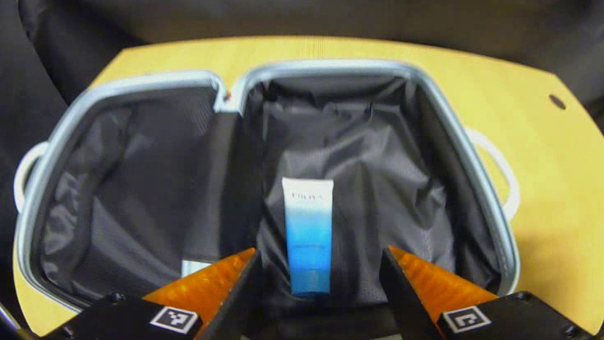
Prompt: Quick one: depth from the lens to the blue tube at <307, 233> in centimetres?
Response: 21.4 centimetres

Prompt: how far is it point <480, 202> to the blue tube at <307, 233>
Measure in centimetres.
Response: 15.0 centimetres

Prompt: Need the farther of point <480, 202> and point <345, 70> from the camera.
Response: point <345, 70>

